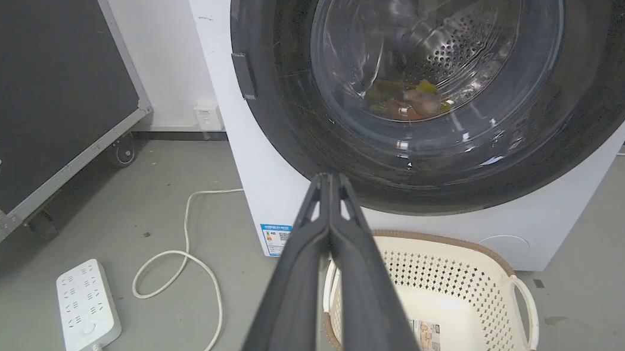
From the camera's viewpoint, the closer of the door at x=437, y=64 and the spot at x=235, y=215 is the door at x=437, y=64.
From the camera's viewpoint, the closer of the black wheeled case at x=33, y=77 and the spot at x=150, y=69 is the black wheeled case at x=33, y=77.
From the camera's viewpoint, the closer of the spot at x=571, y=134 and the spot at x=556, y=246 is the spot at x=571, y=134.
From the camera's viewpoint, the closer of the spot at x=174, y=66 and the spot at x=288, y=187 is the spot at x=288, y=187.
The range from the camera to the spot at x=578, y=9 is 27.7cm.
